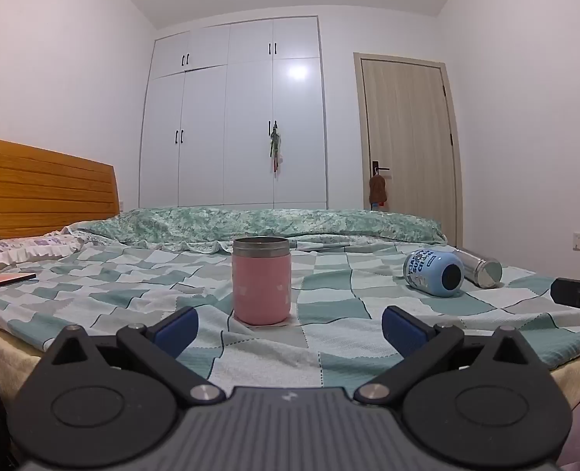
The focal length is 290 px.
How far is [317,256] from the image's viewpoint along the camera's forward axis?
3.138ft

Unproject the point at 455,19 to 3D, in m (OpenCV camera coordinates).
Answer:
(1.558, -2.044, 1.802)

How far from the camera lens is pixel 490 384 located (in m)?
0.051

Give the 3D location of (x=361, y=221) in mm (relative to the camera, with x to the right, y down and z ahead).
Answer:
(298, -57, 1181)

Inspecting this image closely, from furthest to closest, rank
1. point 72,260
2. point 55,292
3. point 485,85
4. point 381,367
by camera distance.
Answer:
point 485,85
point 72,260
point 55,292
point 381,367

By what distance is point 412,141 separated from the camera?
89.97 inches

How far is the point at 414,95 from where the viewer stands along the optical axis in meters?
2.252

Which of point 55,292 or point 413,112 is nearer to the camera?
point 55,292

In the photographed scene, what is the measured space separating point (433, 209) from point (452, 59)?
1523mm

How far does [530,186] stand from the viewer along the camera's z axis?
1370mm

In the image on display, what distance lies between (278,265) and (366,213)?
38.02 inches

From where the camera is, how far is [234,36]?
232.4 cm

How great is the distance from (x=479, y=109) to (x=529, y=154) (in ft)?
2.385

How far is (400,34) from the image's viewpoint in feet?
7.265

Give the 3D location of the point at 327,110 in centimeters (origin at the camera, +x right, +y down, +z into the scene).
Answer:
(32.0, -108.1, 232.1)

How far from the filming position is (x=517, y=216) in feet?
5.046

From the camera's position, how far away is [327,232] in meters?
1.150

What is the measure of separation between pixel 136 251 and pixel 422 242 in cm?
114.9

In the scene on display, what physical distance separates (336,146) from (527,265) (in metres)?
1.765

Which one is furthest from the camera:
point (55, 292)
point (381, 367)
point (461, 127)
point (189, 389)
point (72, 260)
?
point (461, 127)

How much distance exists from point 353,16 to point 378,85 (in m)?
0.866

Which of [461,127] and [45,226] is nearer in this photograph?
[45,226]

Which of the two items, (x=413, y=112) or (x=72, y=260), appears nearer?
(x=72, y=260)
